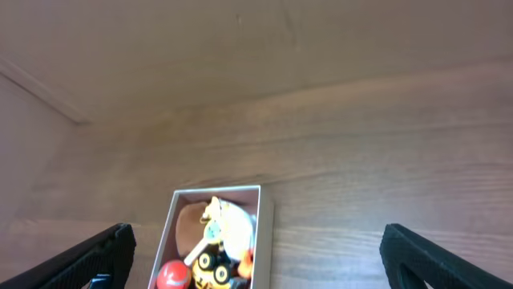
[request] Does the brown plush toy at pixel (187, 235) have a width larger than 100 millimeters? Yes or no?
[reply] no
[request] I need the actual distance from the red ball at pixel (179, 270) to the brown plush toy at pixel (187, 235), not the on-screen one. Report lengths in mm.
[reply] 61 millimeters
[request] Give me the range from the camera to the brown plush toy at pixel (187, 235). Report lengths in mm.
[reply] 488 millimeters
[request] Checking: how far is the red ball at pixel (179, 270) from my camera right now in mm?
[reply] 448 millimeters
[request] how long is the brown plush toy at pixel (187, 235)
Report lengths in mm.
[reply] 97 millimeters
